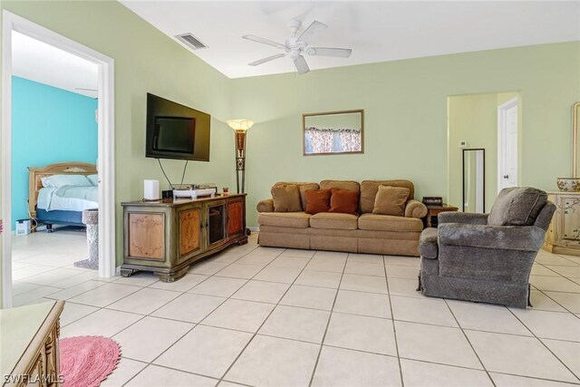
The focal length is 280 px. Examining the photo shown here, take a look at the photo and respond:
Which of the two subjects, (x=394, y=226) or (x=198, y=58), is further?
(x=198, y=58)

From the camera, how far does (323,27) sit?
2803 millimetres

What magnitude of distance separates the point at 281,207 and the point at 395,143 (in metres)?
2.05

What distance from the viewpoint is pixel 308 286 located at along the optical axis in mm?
2584

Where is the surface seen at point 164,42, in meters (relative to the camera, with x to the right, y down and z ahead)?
(-1.57, -1.90, 3.53)

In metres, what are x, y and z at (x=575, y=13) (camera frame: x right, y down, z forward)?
(3.18, -2.01, 3.15)

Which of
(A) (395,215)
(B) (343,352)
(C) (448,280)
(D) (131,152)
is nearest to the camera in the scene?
(B) (343,352)

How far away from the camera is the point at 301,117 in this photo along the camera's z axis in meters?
4.86

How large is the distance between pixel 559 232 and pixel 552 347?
2673 millimetres

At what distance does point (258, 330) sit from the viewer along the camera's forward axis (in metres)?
1.84

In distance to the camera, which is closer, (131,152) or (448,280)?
(448,280)

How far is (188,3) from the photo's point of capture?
9.60 ft

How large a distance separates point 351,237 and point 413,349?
6.82ft

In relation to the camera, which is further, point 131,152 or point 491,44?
point 491,44

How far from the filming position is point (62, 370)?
4.72 feet

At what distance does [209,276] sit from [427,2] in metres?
3.63

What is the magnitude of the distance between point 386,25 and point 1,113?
3.78 m

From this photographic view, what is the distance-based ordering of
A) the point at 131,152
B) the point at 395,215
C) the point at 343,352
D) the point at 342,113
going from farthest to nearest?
the point at 342,113, the point at 395,215, the point at 131,152, the point at 343,352

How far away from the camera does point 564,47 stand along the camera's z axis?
382 centimetres

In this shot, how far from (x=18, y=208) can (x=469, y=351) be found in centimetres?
685

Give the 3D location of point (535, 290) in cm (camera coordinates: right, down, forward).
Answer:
(214, 85, 246)

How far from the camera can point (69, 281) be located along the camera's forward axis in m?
2.76

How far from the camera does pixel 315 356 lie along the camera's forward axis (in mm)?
1571
